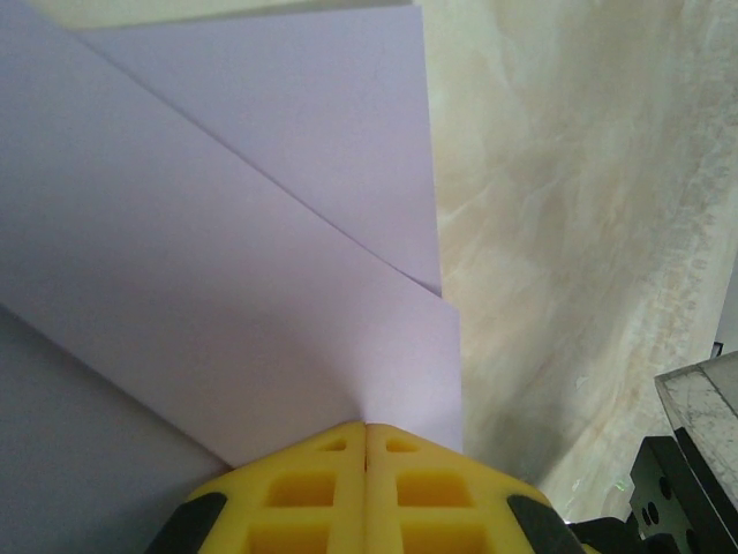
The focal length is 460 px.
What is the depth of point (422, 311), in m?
0.101
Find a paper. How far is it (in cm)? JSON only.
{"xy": [155, 254], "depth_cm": 5.7}
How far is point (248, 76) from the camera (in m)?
0.061
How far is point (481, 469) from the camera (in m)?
0.072
